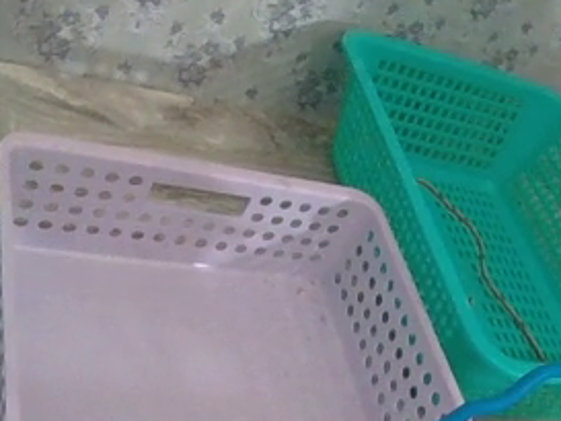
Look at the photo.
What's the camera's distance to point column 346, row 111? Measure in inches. 26.5
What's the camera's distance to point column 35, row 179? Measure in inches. 18.8
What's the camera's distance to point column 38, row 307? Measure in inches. 18.9
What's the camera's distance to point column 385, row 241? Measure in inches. 21.2
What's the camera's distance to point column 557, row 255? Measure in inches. 28.8
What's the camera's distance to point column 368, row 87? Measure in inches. 24.7
